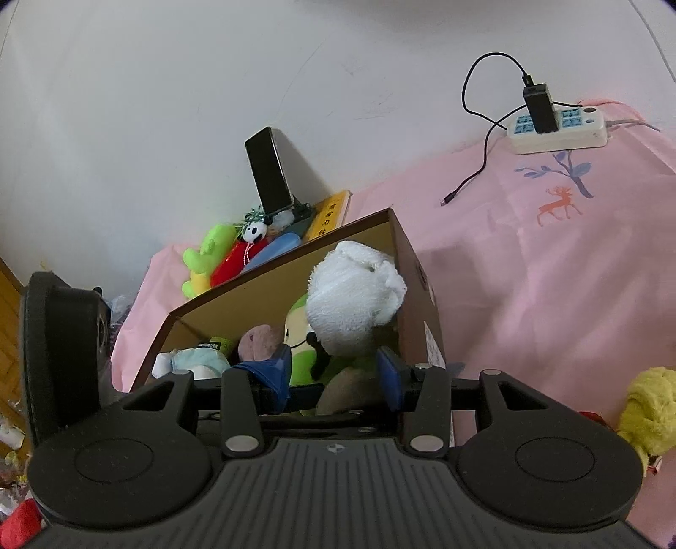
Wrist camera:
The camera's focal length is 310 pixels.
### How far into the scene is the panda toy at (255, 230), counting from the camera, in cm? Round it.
59 cm

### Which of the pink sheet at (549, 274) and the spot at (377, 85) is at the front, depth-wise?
the pink sheet at (549, 274)

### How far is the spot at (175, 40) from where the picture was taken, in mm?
423 mm

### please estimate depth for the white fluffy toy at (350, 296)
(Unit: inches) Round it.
8 in

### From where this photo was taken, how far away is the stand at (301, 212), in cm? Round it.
62 cm

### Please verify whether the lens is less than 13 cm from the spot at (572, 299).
no

